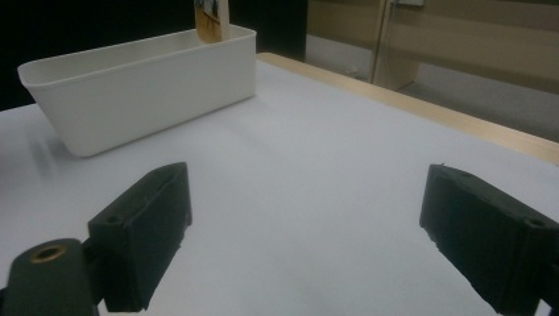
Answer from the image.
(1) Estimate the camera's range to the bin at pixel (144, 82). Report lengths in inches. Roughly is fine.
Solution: 13 inches
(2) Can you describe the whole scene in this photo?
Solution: A dark two-fingered gripper is open over a plain white surface with a light wood-coloured edge. A long white container sits toward the upper left with an object sticking up at its far end. The background is dark on the left, with beige panels on the right.
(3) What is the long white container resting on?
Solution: The container is resting on the white tabletop.
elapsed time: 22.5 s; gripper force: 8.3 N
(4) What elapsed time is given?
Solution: 22.5 s
